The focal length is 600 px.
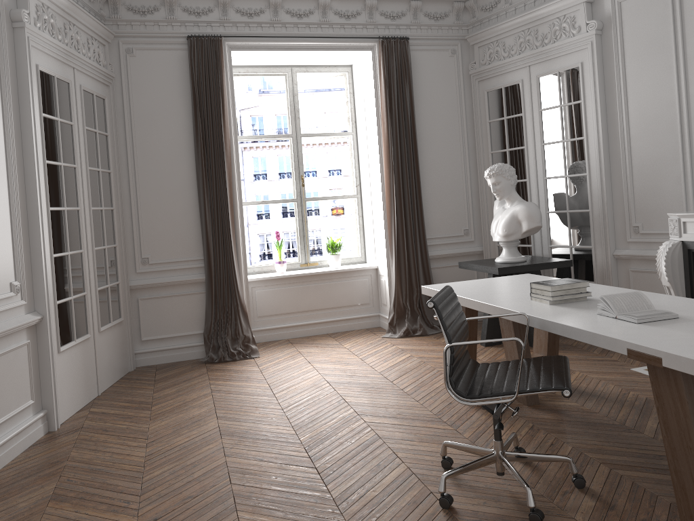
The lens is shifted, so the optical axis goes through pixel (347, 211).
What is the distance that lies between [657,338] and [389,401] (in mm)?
2159

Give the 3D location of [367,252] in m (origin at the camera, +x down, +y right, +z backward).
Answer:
(0.47, 0.24, -6.98)

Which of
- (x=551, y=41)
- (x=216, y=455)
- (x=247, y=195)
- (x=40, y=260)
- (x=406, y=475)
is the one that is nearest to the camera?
(x=406, y=475)

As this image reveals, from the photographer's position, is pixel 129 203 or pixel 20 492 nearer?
pixel 20 492

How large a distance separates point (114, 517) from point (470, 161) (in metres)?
5.02

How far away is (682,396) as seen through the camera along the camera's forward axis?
225 cm

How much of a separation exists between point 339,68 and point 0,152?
13.3 ft

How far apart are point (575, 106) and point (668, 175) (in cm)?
106

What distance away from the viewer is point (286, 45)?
612cm

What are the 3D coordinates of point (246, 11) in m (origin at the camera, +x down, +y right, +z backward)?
(-2.00, -1.01, -5.99)

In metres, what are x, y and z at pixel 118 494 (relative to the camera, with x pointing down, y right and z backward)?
(1.43, -1.15, -3.02)

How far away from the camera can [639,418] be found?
3.52m

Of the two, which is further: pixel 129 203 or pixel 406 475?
pixel 129 203

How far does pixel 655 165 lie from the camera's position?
4.98 meters

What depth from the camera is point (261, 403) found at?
432cm

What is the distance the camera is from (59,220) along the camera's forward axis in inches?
172

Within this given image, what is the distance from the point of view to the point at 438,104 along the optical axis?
6.59 metres

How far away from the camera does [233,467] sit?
326cm

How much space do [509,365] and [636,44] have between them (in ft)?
11.2

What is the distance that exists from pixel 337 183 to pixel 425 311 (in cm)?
396

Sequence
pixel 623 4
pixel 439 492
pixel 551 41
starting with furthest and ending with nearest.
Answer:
pixel 551 41
pixel 623 4
pixel 439 492

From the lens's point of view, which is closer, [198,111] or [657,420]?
[657,420]

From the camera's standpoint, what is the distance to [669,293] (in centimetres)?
444
